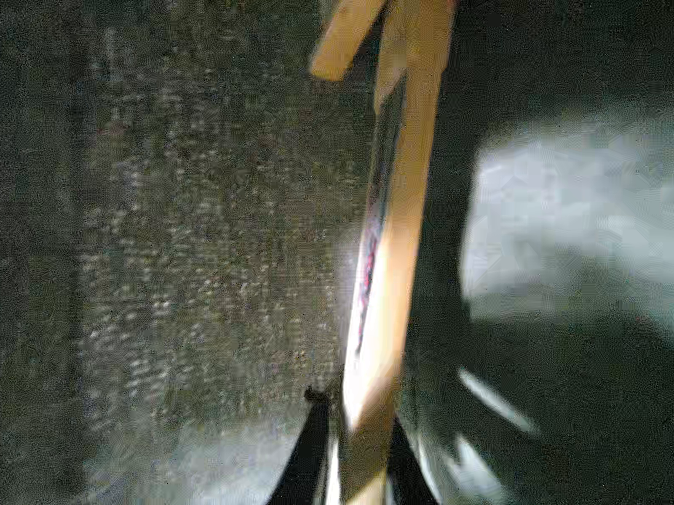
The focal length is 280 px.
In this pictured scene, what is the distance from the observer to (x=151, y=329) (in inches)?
3.54

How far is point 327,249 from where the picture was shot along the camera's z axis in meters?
0.107

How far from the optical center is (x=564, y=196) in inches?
2.06

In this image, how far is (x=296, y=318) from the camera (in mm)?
105

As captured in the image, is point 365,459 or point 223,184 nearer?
point 365,459

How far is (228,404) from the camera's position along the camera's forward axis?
9.9 centimetres

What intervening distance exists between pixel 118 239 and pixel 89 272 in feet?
0.037

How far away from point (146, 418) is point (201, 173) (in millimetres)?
73

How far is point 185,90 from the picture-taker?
3.51 inches

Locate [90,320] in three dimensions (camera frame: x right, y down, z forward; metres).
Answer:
(-0.070, 0.018, 0.085)

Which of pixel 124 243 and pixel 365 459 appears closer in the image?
pixel 365 459

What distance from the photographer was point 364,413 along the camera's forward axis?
6.6 centimetres

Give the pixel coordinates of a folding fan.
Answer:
(399,218)

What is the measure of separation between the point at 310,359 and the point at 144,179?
0.077 metres

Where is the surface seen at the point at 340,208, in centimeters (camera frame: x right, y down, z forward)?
(0.2, -1.6, 10.8)

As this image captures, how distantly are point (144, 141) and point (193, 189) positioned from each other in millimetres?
18

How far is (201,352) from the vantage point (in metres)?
0.095
